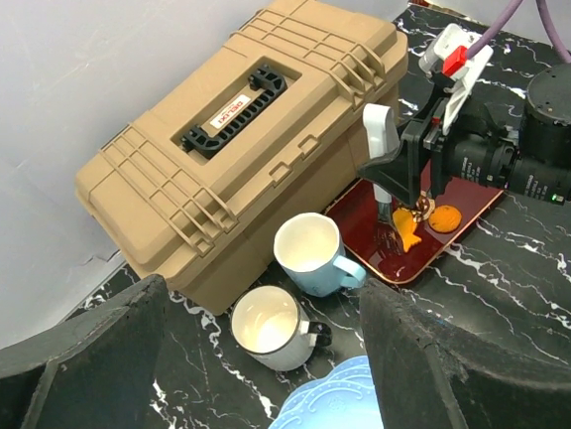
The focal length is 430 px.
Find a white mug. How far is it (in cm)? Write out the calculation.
Location: (275, 332)
Endpoints: (239, 298), (308, 357)
Size in the image = √((308 − 239)² + (357 − 298)²) = 91 px
Real size ≈ 11.5 cm
Distance from the camera = focal length × real size ÷ size in the image = 430 × 11.5 ÷ 91 = 54.3 cm
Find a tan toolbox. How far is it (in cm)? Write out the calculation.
Location: (240, 156)
Endpoints: (130, 262), (375, 17)
Size in the image = √((375 − 130)² + (262 − 17)²) = 346 px
Real size ≈ 42.0 cm
Distance from the camera = focal length × real size ÷ size in the image = 430 × 42.0 ÷ 346 = 52.2 cm
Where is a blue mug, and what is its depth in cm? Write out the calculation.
Location: (321, 270)
Endpoints: (291, 218), (336, 289)
Size in the image = √((336 − 291)² + (289 − 218)²) = 84 px
Real size ≈ 10.9 cm
Distance from the camera = focal length × real size ÷ size in the image = 430 × 10.9 ÷ 84 = 55.8 cm
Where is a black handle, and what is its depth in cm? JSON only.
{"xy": [318, 328], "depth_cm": 49.4}
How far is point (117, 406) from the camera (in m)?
0.102
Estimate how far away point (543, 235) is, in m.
0.548
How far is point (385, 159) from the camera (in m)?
0.436
